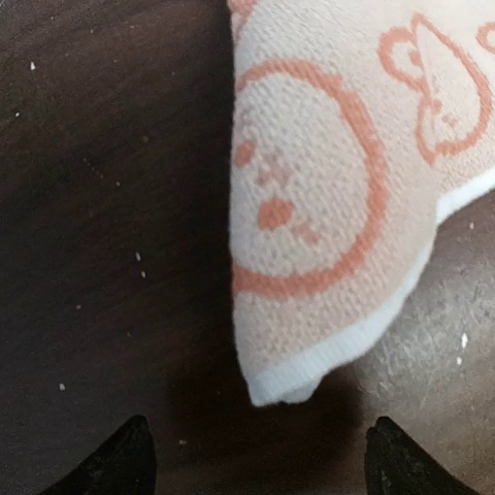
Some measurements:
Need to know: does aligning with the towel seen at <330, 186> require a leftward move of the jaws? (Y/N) N
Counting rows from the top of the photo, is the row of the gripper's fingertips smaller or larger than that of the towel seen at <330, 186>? larger
